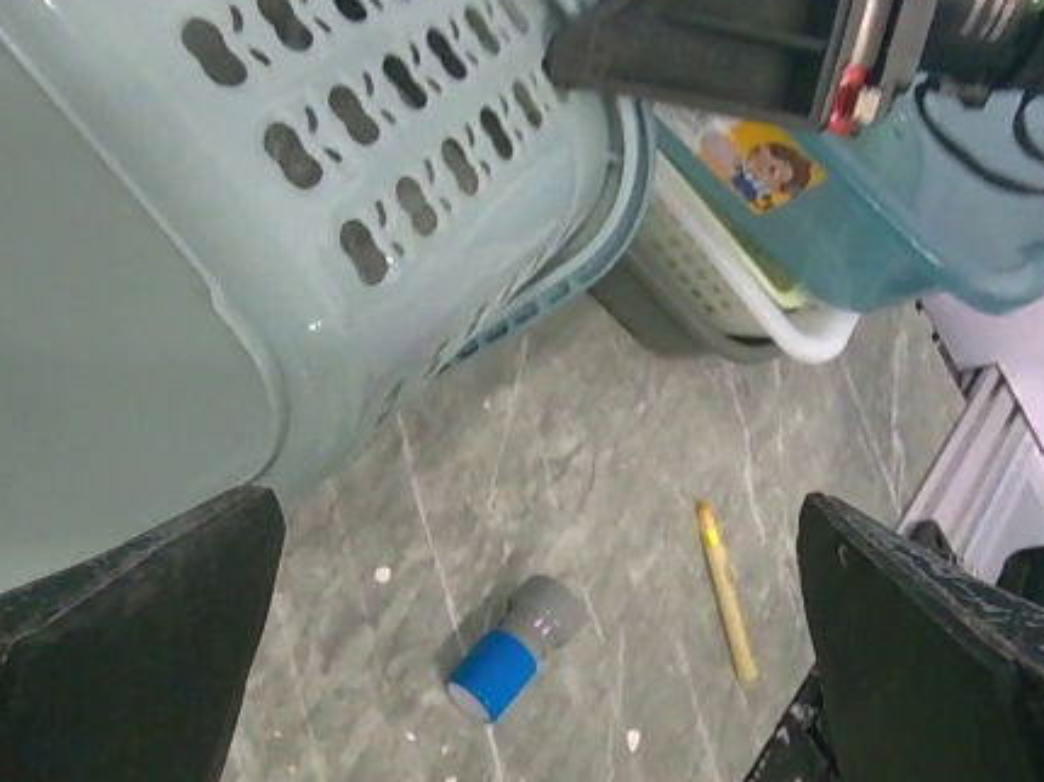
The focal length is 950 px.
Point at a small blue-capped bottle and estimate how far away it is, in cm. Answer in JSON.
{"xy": [545, 613], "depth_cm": 42.3}
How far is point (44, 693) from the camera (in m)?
0.078
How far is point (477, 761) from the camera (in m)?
0.415
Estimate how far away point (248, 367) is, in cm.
17.8
